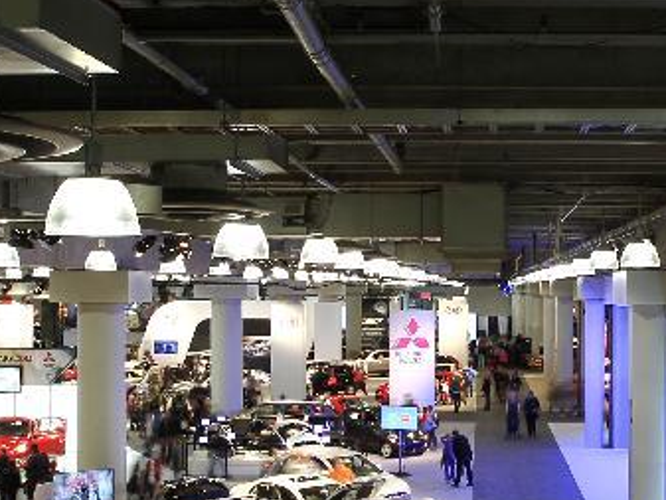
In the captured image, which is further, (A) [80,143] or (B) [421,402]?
(B) [421,402]

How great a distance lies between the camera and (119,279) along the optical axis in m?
26.2

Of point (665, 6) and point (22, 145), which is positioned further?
point (665, 6)

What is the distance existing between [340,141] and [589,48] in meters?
3.87

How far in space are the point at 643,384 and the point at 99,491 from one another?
32.7ft

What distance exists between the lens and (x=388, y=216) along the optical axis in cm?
2096

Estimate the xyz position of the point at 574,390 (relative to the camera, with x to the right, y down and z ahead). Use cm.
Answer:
(959, 557, 4774)

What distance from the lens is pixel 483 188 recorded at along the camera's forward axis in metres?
18.5

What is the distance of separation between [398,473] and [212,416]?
8.27 metres

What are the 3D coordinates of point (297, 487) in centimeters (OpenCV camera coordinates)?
(-62, 415, 2142)

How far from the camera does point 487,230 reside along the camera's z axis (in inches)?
730

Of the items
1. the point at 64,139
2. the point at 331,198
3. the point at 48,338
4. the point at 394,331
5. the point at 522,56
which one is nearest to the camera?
the point at 64,139

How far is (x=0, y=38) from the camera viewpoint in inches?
232

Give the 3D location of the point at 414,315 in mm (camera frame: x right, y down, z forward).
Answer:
(1988, 1594, 29938)

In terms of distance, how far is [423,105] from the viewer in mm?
9927

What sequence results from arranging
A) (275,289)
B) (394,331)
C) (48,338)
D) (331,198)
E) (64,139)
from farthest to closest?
(48,338) > (275,289) > (394,331) > (331,198) > (64,139)

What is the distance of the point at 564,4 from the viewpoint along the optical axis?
7.99 meters

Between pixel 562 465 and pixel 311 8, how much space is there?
2376 centimetres

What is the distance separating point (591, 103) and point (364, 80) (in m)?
1.85

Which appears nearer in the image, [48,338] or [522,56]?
[522,56]

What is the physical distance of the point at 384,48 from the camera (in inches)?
385

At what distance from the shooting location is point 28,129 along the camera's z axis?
5971 mm

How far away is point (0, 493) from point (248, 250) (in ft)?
45.5
